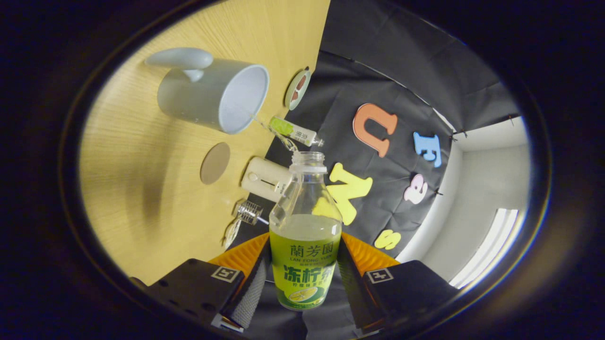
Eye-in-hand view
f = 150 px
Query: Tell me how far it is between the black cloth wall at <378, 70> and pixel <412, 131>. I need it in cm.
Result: 53
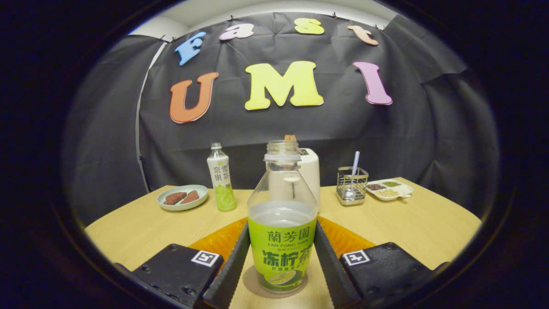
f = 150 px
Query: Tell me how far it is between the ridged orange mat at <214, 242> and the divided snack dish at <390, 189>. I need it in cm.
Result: 51
